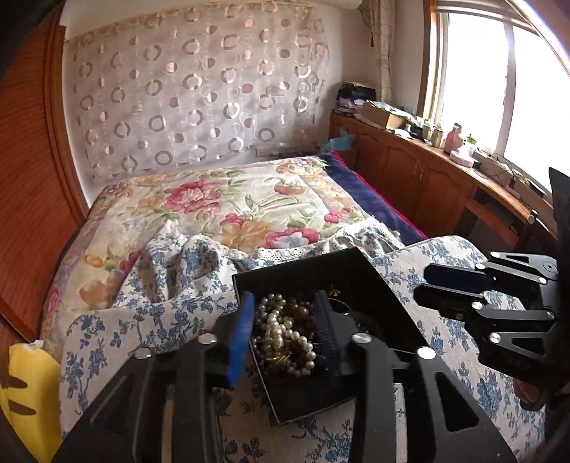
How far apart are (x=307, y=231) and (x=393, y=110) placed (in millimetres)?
1317

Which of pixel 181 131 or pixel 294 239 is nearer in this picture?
pixel 294 239

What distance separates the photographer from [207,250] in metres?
0.55

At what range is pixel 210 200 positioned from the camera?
35.98 inches

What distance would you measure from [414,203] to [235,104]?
1590 millimetres

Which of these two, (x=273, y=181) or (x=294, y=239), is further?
(x=273, y=181)

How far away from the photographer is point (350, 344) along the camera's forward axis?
7.5 centimetres

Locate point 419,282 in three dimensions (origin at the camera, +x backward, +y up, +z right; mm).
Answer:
(-249, -54, 179)

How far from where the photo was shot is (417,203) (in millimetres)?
1267

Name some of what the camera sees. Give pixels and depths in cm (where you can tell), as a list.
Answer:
- blue-flowered bedspread (150, 328): 18.7 cm
- rose-patterned quilt (232, 203): 89.7 cm
- yellow cushion (21, 385)
- black open box (303, 264): 19.8 cm
- cluttered wooden cabinet (428, 171): 111.8 cm

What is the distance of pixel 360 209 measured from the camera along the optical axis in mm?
909

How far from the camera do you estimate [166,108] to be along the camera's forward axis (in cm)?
132.1

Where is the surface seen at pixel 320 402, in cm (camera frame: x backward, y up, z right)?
(-14.6, -13.3, 3.0)

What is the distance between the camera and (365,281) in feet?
0.66

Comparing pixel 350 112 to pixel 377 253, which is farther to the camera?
pixel 350 112

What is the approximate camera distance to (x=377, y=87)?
4.970 feet

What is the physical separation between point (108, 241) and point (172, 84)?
1381mm

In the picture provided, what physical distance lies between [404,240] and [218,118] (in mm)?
1649
